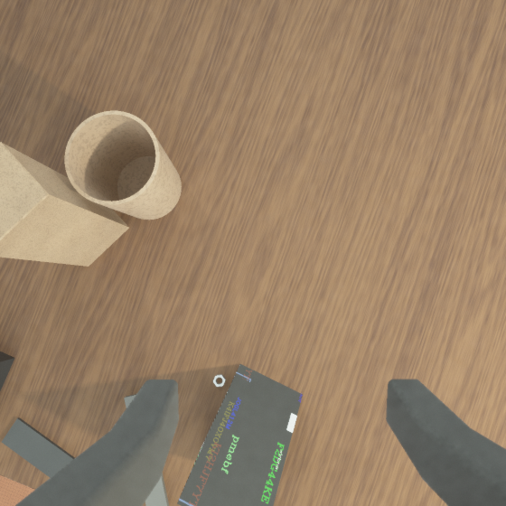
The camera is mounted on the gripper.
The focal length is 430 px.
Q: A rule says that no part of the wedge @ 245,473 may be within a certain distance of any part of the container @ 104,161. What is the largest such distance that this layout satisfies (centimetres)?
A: 15.3cm
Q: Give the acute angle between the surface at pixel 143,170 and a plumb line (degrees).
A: 90 deg
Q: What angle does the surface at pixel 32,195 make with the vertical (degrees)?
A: 90 deg
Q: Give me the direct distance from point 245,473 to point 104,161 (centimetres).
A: 27.1cm
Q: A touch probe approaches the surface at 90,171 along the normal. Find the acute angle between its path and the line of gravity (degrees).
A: 88 deg
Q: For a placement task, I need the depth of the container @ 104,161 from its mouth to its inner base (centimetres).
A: 8.8cm
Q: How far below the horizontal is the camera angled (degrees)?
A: 85 deg
